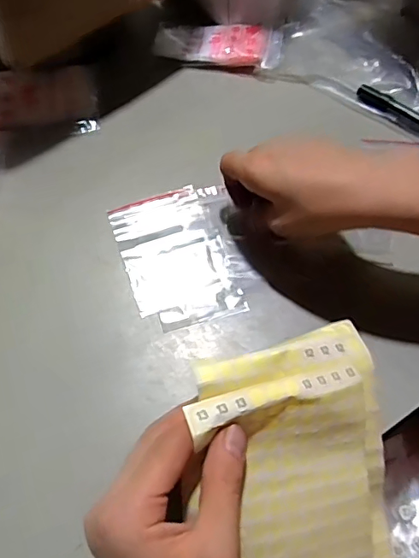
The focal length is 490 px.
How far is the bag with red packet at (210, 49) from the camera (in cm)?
56.6
